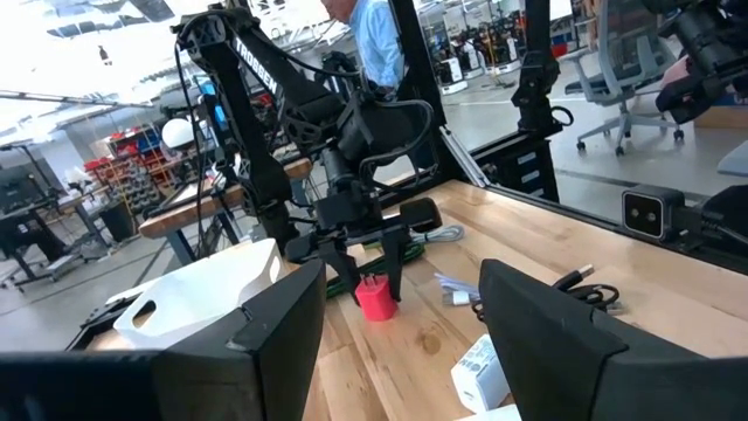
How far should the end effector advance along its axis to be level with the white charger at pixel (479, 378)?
Around 11.4 centimetres to go.
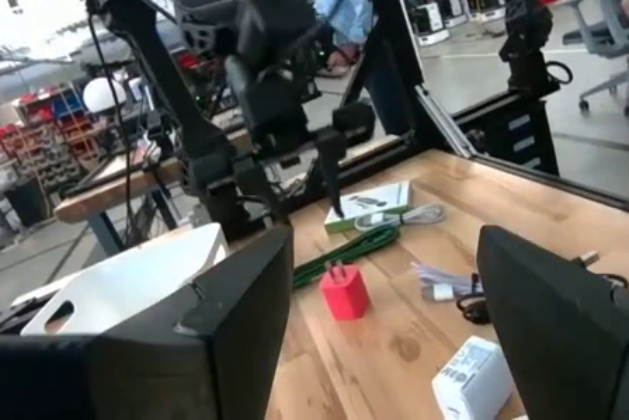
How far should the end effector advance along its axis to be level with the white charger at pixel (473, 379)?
Around 11.5 centimetres to go.
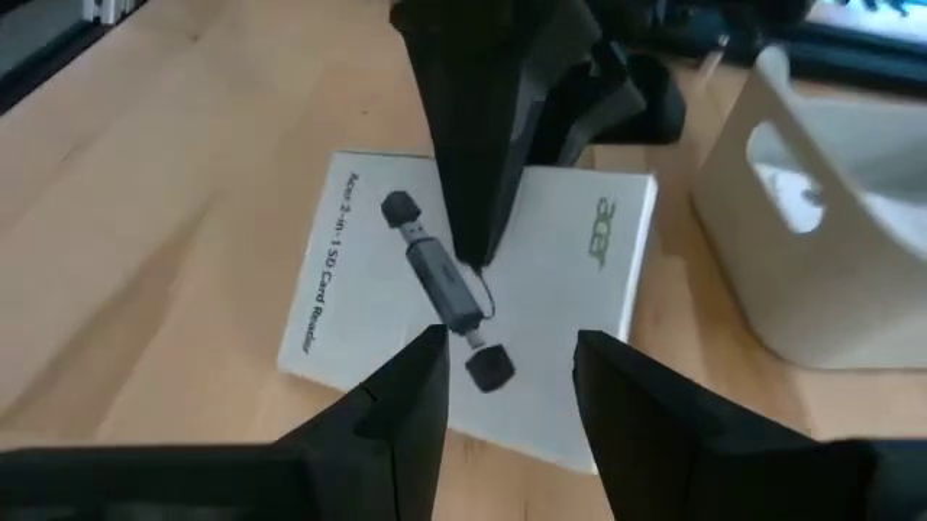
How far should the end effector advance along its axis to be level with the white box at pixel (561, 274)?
Around 2.3 centimetres to go.
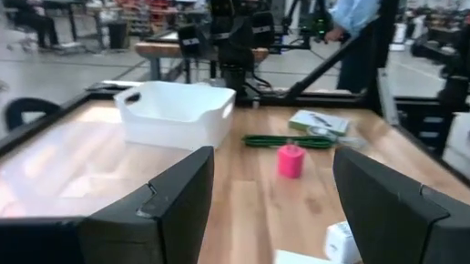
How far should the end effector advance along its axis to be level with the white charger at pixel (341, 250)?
Around 12.9 centimetres to go.
